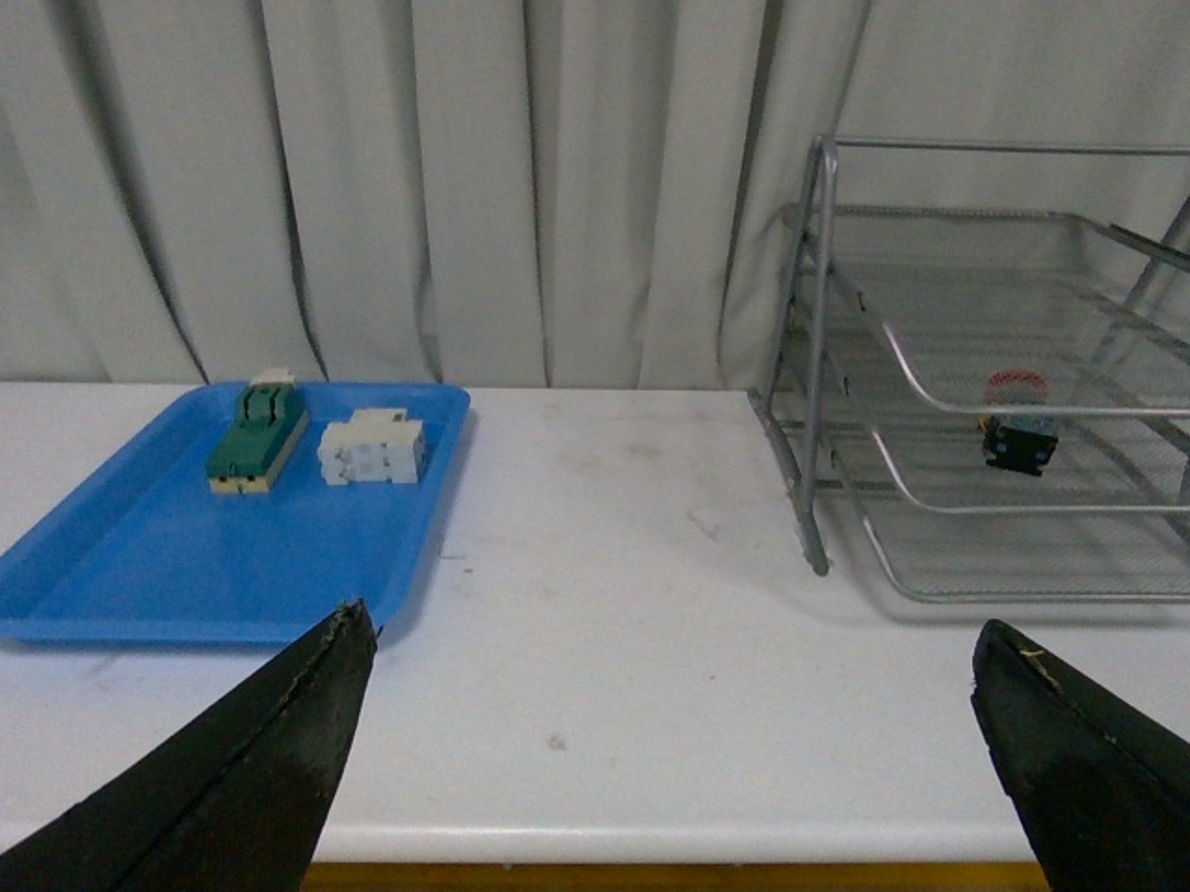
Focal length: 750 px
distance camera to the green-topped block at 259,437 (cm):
58.9
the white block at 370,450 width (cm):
8.0
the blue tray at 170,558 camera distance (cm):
51.6
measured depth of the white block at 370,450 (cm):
56.9
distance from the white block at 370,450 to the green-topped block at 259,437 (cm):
9.8
